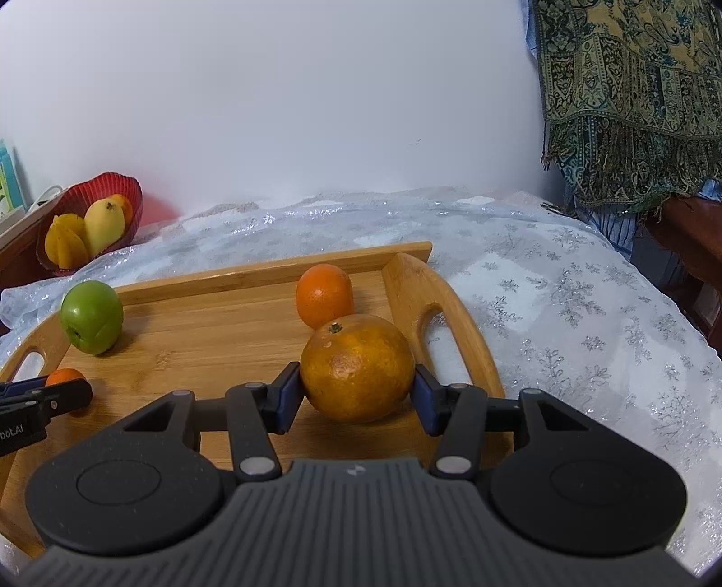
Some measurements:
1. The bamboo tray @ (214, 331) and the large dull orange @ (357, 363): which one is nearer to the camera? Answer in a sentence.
That's the large dull orange.
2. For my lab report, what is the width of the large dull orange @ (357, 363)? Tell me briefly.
About 43 millimetres.
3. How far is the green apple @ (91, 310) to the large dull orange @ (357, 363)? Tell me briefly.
Somewhere around 213 millimetres.
